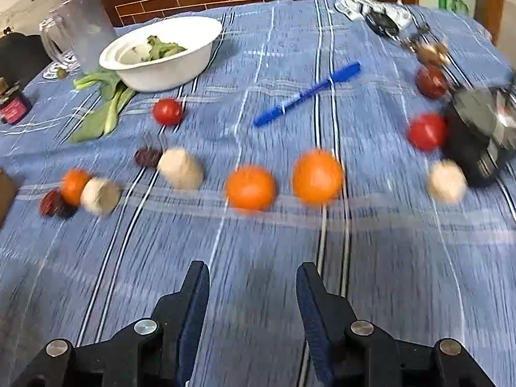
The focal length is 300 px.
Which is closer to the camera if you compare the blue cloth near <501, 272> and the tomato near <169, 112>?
The blue cloth is in front.
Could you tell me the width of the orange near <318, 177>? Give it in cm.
About 3.3 cm.
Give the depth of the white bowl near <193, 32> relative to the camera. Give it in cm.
About 35.2 cm.
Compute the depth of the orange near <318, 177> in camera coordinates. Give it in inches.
Around 7.2 in.
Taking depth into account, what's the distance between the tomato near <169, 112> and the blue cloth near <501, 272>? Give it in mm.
I get 306 mm.
